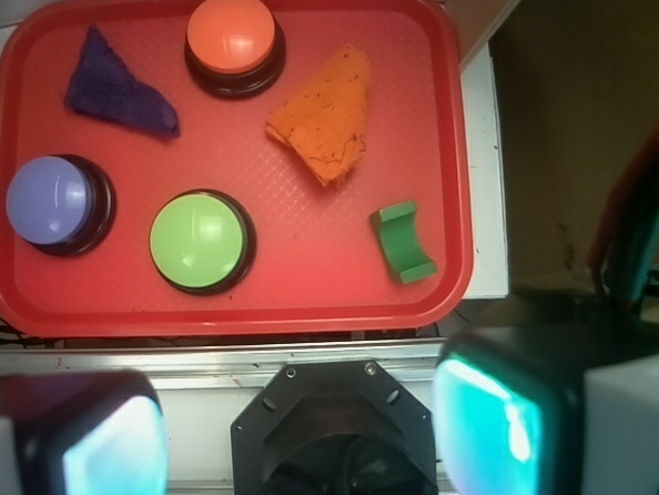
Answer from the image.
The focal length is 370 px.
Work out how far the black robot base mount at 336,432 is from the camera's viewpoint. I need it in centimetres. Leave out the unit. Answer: 20.3
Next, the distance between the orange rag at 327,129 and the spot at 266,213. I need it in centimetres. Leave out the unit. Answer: 8.4
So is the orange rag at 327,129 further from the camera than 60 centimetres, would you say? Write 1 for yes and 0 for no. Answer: 0
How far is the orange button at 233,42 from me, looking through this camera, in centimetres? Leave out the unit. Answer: 28.1
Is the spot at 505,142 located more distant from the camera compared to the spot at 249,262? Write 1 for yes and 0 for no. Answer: 1
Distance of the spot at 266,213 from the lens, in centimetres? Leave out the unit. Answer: 30.4
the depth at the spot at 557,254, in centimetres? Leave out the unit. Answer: 32.9
